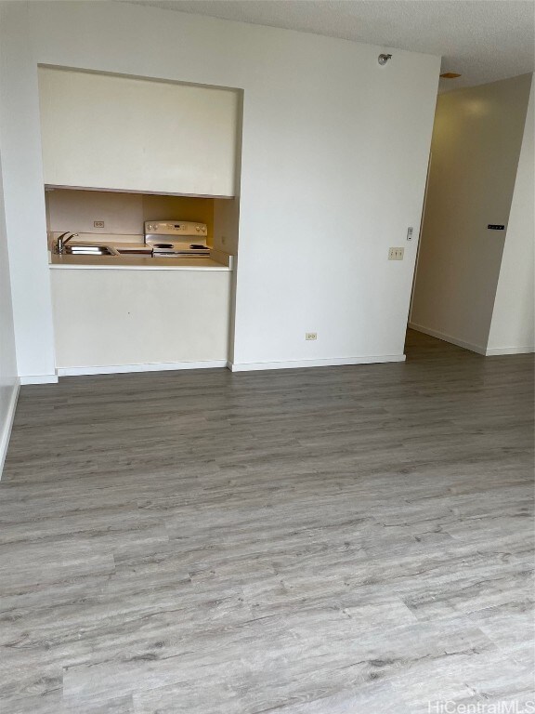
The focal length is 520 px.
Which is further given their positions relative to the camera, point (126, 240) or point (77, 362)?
point (126, 240)

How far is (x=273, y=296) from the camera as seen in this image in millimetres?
4625

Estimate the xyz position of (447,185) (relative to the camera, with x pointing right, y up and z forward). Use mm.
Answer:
(2091, 1994, 6090)

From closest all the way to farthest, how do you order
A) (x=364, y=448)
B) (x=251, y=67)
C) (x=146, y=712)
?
(x=146, y=712)
(x=364, y=448)
(x=251, y=67)

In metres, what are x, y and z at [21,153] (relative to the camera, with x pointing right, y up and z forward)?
(-1.73, 1.43, 3.69)

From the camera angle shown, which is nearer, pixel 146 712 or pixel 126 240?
pixel 146 712

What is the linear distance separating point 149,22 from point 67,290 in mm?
2038

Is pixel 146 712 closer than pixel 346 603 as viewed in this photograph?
Yes

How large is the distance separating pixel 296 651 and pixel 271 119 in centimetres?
378

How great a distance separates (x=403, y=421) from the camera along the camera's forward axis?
12.5 ft

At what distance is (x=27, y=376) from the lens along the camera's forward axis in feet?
13.5

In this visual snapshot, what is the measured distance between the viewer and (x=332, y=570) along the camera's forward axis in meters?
2.20

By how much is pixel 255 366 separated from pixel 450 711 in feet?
11.1

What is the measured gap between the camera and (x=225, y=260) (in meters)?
4.63

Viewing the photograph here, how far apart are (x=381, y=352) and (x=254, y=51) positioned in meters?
2.86

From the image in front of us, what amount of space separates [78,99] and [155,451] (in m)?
2.62

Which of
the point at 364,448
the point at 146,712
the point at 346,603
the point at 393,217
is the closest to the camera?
the point at 146,712

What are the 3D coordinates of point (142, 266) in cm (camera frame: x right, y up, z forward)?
(-103, 75, 431)

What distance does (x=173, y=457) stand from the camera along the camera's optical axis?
308cm

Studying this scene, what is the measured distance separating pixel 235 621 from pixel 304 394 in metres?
2.47

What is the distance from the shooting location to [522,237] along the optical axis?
5.41 m

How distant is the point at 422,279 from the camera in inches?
259

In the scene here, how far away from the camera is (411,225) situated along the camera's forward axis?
16.0 feet
